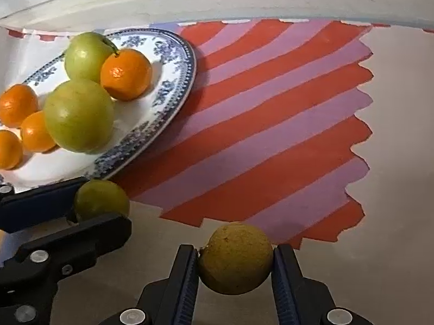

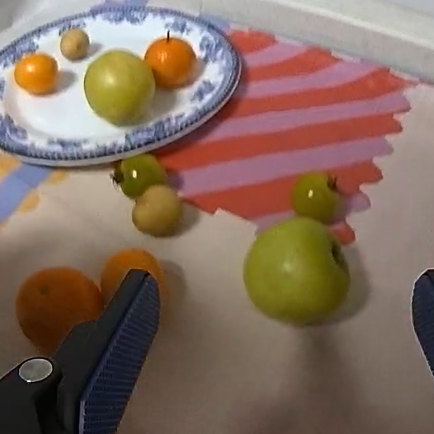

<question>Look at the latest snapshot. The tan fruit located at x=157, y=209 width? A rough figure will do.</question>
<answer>The width of the tan fruit located at x=157, y=209 is 1 in.</answer>
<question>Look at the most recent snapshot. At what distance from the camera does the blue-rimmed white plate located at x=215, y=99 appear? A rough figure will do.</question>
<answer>The picture puts the blue-rimmed white plate located at x=215, y=99 at a depth of 13 in.</answer>
